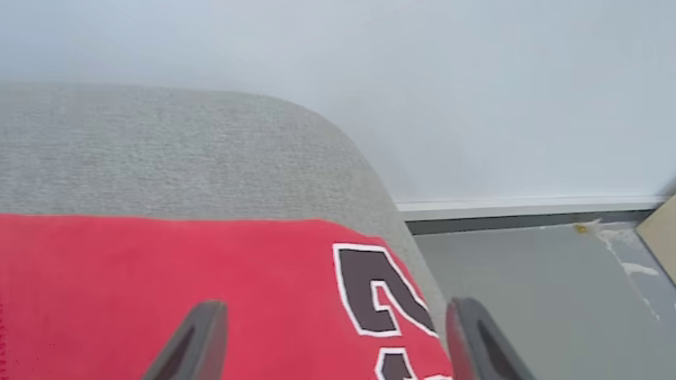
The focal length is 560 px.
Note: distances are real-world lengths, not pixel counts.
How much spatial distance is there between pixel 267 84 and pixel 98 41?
15.1cm

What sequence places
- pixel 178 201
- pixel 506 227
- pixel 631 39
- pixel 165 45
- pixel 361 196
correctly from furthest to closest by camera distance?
pixel 506 227 > pixel 631 39 > pixel 165 45 > pixel 361 196 > pixel 178 201

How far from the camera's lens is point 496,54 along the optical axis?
0.627 m

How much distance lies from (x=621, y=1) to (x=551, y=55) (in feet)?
0.282

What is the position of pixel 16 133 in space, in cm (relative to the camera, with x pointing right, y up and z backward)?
(-15.6, 2.7, -27.8)

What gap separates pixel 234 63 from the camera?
529 mm

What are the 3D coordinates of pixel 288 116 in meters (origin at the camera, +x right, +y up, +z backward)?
(-0.033, 0.049, -0.387)

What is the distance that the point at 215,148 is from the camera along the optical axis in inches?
12.92

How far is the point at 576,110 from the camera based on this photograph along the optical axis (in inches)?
29.69

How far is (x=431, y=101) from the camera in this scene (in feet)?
2.125

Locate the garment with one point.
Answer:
(108, 347)

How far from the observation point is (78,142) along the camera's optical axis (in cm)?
28.8

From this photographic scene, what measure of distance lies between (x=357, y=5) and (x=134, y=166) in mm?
306

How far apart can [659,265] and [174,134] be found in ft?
3.164

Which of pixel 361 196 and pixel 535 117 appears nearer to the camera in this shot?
pixel 361 196

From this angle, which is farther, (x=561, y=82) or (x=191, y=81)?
(x=561, y=82)

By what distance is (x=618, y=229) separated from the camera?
3.376ft

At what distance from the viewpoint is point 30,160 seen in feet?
0.878
